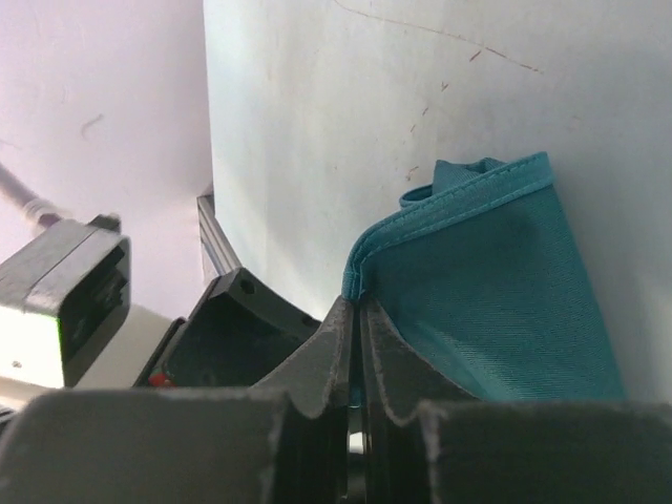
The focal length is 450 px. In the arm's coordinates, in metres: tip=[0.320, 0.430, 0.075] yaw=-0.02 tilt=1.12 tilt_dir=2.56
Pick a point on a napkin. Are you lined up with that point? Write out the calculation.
Napkin: pixel (485, 305)
Spot straight below the gripper: (493, 265)
Error right in the picture ≈ 0.023 m
Error up in the picture ≈ 0.000 m
Picture right, in the arm's axes = (cos(yaw), sin(yaw)) = (cos(-0.02), sin(-0.02)) = (1.000, -0.020)
Picture up, in the arm's axes = (-sin(yaw), cos(yaw)) = (0.020, 1.000)
Move = error right * picture right + error up * picture up = 0.023 * (1.000, -0.020) + 0.000 * (0.020, 1.000) = (0.023, 0.000) m
Target = tip + move = (0.320, 0.430) + (0.023, 0.000) = (0.343, 0.430) m
Distance to move = sqrt(0.023^2 + 0.000^2) = 0.023 m
Lined up (within 0.02 m)? 0.023 >= 0.02, so no
